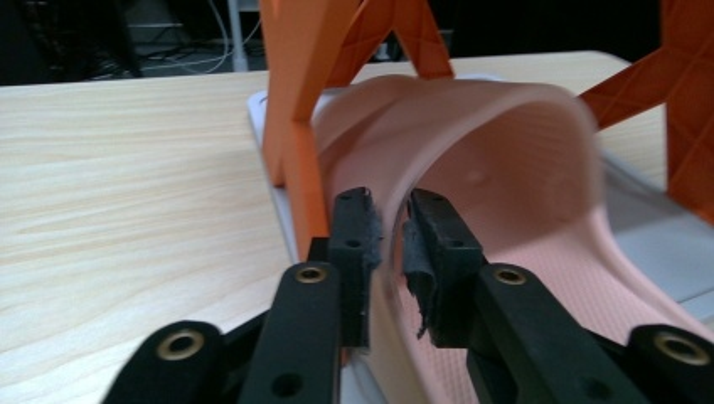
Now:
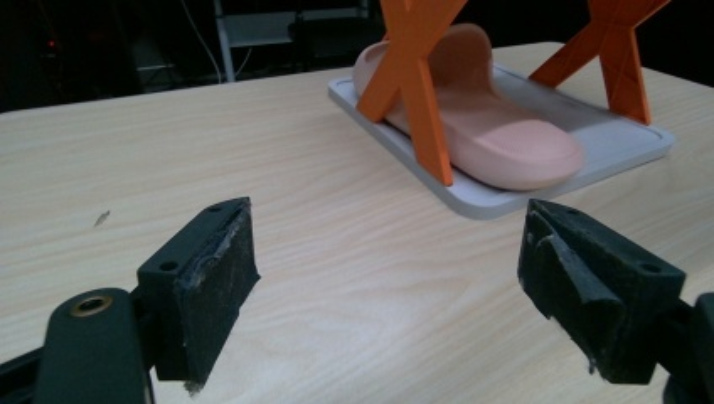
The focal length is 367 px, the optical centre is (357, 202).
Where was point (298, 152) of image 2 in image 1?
[139, 227]
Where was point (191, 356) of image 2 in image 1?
on the gripper
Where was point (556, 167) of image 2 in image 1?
hidden
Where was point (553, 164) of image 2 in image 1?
hidden
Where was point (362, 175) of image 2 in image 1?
[214, 296]
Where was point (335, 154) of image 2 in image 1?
[196, 237]
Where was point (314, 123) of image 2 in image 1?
[199, 167]
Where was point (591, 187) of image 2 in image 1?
hidden
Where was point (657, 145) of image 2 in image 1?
out of view
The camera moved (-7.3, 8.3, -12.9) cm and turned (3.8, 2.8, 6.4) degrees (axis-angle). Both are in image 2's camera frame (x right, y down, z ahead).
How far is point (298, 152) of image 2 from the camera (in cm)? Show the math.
In image 1: (139, 227)
Lens distortion: small
Corrected for the turn = (139, 227) rotated by (-3.8, -2.8, -6.4) degrees = (118, 279)
Disparity in x = 118 - 298 = -180 px
Pixels from centre = 118 - 357 = -239 px
Depth = (focal length * move right - pixels from centre * move ahead) / disparity = (367 * (-7.3) - (-239) * (-12.9)) / (-180) = (-2679.1 - 3083.1) / (-180) = -5762.2 / (-180) = 32.0 cm
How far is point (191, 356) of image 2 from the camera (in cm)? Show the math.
In image 1: it moves with the camera, so can't triangulate
Depth ≈ 6.8 cm
